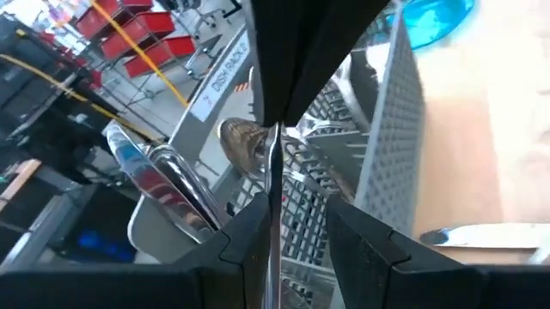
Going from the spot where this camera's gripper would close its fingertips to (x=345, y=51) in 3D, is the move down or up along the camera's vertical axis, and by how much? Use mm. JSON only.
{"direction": "up", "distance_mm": 48}

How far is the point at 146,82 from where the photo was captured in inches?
145.70

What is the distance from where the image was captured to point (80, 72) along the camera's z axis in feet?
6.533

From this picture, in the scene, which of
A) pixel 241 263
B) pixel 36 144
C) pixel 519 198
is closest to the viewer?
pixel 241 263

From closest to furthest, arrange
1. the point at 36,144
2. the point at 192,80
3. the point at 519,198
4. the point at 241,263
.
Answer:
the point at 241,263 → the point at 519,198 → the point at 36,144 → the point at 192,80

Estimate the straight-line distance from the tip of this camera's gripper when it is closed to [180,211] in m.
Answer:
0.069

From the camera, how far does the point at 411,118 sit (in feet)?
0.860

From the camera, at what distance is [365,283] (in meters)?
0.069

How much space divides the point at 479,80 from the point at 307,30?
32.5 cm

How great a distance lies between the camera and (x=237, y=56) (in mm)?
194

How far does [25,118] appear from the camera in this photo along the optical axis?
189.5 centimetres

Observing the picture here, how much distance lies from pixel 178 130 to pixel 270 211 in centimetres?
9.3

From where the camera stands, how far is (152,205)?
0.482ft

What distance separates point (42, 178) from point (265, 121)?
2.361 m

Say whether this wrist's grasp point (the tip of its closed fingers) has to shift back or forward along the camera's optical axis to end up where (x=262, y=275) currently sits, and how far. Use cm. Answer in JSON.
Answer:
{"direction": "back", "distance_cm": 3.6}

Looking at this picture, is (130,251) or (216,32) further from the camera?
(216,32)

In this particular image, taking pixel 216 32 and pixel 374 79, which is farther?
pixel 216 32

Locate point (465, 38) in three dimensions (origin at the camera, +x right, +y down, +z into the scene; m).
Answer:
(0.240, -0.152, 0.351)

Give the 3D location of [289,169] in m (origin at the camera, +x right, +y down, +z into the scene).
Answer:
(0.010, 0.010, 0.226)

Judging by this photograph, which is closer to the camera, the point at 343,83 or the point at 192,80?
the point at 343,83

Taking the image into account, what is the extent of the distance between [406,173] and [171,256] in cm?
19.6

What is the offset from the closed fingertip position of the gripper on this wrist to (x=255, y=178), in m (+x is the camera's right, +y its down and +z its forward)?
(-0.025, -0.004, 0.087)

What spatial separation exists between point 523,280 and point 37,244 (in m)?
2.359

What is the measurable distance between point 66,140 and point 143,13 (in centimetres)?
151.6

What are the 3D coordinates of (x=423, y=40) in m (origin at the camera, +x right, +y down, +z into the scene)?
(0.205, -0.164, 0.387)

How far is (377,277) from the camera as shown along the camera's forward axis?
0.063m

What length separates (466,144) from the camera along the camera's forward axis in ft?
0.897
